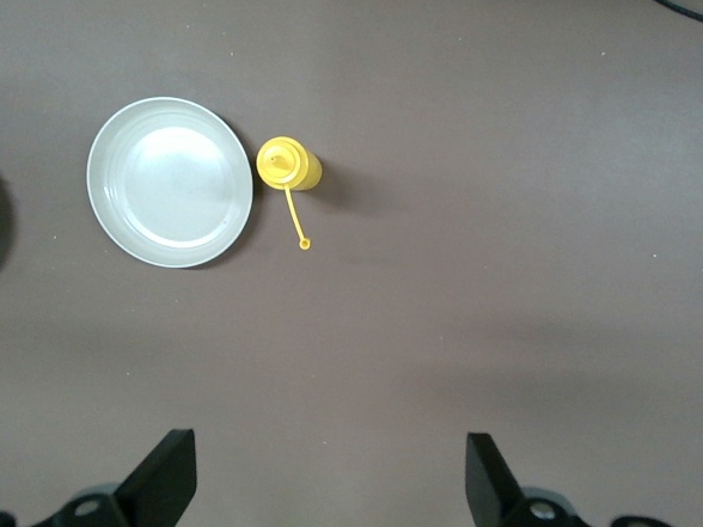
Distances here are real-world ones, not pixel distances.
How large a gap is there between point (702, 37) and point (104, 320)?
2.649 ft

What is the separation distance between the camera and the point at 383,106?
0.551 meters

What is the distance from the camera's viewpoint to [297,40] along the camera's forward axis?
1.788ft

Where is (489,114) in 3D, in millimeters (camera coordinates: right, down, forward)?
(164, -177, 547)

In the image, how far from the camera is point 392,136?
0.556 m

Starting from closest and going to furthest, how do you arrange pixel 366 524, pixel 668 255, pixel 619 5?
pixel 619 5 < pixel 668 255 < pixel 366 524

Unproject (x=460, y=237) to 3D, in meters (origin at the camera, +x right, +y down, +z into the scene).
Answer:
(0.136, -0.032, 0.571)

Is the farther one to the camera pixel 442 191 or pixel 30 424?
pixel 30 424

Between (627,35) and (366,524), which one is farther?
(366,524)

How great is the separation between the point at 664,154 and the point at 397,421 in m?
0.470

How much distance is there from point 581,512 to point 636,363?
22.3cm

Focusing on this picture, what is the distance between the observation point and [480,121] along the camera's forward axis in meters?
0.549

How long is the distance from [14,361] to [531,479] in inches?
28.24

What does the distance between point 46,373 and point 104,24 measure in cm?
45.2

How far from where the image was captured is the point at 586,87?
538mm

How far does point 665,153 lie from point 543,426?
0.375 meters

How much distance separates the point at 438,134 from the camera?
553 mm

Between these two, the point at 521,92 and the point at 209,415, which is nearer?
the point at 521,92

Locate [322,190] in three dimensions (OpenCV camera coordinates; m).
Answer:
(-0.035, -0.089, 0.570)

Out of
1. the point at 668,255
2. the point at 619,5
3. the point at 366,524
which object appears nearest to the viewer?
the point at 619,5

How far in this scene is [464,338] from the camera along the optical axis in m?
0.590

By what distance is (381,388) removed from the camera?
1.990 feet

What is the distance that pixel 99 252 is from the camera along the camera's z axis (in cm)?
59.8
